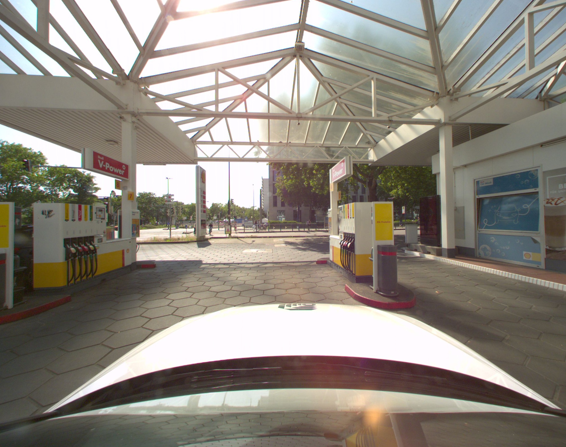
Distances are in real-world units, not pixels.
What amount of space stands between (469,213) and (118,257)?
38.2 feet

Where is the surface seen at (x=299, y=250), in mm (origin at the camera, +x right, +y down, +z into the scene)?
(905, 1399, 12151)

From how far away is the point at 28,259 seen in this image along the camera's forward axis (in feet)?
14.8

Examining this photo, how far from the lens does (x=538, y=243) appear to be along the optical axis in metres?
6.00

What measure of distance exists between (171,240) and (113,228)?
11.5 metres

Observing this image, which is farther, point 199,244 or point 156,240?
point 156,240

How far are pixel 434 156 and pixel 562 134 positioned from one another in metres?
4.44

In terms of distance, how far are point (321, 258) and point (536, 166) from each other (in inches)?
264

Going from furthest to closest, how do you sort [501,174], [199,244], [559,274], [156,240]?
1. [156,240]
2. [199,244]
3. [501,174]
4. [559,274]

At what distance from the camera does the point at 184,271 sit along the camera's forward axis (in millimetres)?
7315

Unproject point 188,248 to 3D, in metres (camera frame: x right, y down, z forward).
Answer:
(-5.31, 1.39, 13.38)

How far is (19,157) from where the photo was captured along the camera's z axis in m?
51.8

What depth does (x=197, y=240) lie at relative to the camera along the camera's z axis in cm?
1725

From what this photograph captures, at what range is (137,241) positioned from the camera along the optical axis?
7.78 meters

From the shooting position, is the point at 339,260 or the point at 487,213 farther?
the point at 487,213

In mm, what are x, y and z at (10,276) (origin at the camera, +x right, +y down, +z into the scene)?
(-4495, 853, 4053)

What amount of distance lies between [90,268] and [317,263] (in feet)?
20.4

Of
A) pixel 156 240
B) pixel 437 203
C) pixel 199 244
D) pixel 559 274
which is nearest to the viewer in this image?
pixel 559 274

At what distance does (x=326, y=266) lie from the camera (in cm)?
764

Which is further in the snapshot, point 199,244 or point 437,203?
point 199,244

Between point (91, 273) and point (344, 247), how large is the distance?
6.10 meters

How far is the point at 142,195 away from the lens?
80.6 m

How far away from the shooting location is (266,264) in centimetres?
817
